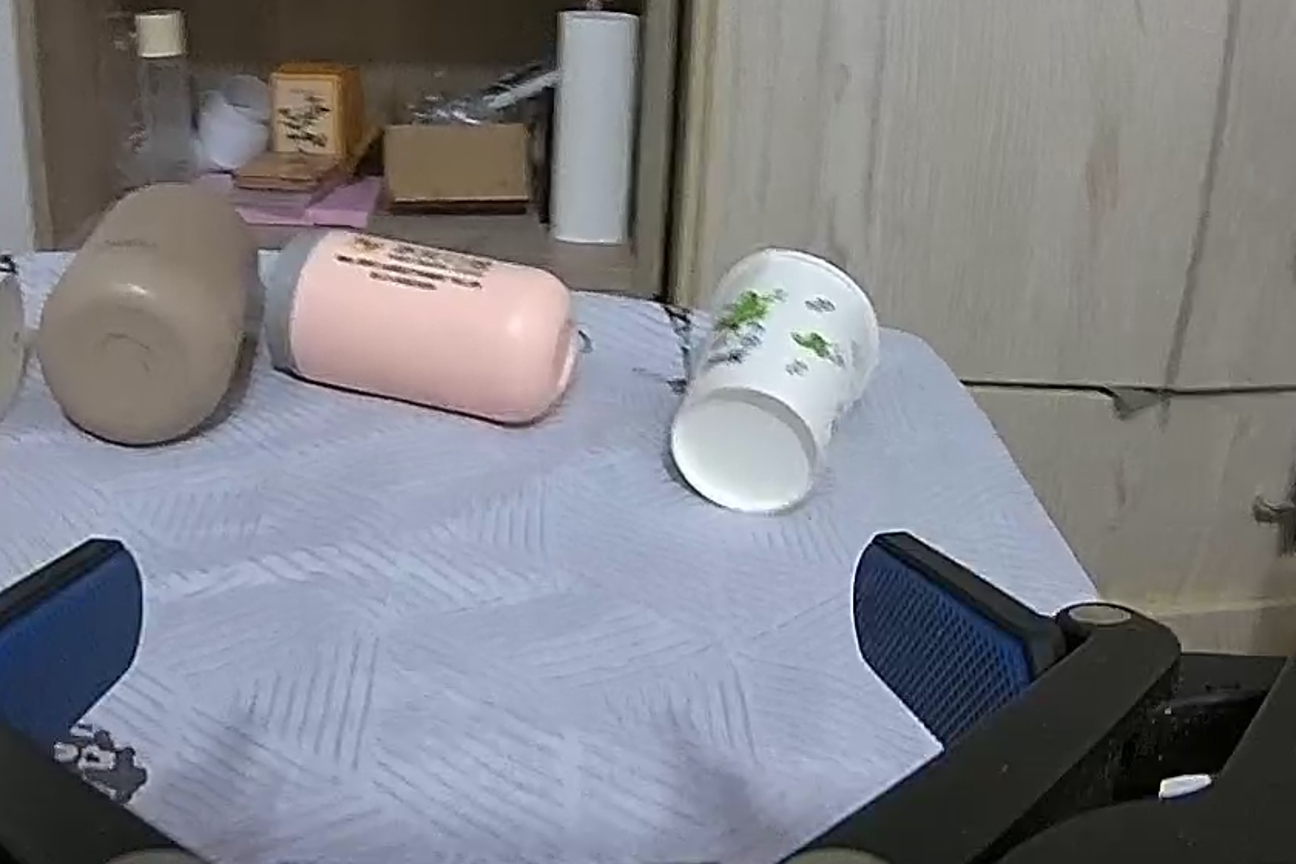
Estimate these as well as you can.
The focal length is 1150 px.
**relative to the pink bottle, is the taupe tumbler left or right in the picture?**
left

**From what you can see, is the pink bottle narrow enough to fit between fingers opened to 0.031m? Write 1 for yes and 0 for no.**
0

